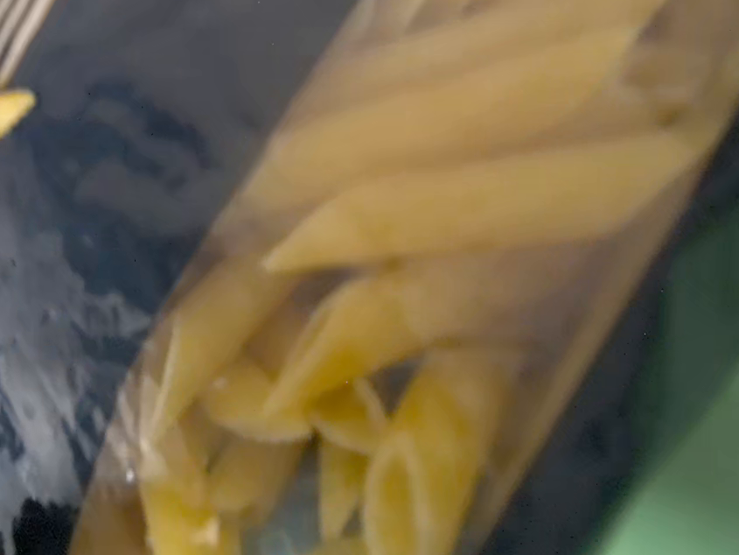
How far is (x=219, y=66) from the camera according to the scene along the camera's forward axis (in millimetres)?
73

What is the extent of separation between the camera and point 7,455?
0.084 metres

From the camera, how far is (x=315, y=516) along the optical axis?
0.078 m

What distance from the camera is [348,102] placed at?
7.1 cm

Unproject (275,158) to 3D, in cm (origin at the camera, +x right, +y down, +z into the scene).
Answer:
(-1.1, -1.4, 7.3)

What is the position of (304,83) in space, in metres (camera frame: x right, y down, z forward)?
(-0.008, -0.022, 0.072)

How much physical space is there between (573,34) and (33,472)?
0.289ft

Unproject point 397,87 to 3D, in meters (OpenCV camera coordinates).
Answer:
(0.003, -0.020, 0.071)

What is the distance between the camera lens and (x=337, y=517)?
77 mm

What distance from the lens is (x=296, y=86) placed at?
0.072m

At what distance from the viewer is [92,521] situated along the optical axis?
0.080 meters

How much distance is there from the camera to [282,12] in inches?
2.84

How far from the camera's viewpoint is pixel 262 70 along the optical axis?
0.237ft
